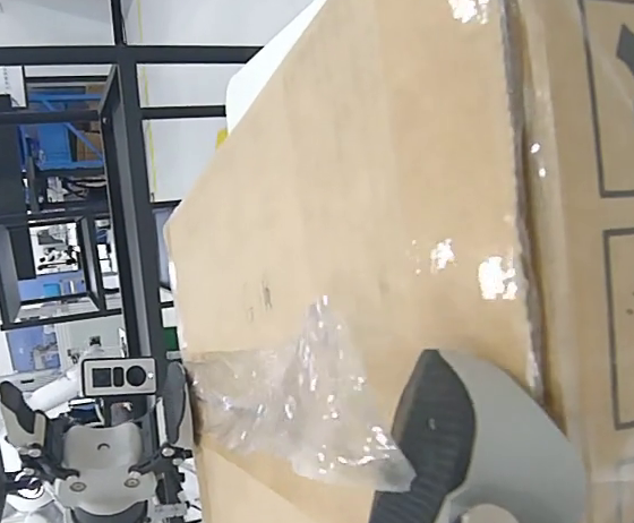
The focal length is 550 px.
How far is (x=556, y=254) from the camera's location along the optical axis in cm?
9.4

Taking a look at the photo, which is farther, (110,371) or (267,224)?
(110,371)

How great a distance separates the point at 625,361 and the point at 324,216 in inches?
3.39

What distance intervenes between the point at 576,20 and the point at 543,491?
7.4cm

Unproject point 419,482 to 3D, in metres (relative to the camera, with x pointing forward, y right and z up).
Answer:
(0.092, 0.017, -0.039)

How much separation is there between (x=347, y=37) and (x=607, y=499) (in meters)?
0.111

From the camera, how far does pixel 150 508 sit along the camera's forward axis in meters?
0.388

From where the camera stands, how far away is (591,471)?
0.302 ft

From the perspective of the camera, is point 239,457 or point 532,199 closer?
point 532,199

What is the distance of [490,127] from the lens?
0.330ft

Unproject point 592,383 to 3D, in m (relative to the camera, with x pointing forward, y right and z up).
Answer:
(0.094, 0.045, -0.021)

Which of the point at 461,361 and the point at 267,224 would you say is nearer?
the point at 461,361

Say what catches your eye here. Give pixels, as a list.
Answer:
- crumpled tape (307, 413)

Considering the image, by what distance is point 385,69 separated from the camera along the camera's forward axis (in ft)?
0.413

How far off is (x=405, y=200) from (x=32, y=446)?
303mm

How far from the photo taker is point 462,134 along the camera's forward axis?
0.107 metres

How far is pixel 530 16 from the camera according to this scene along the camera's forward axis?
0.311ft

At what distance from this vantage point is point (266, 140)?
0.641ft
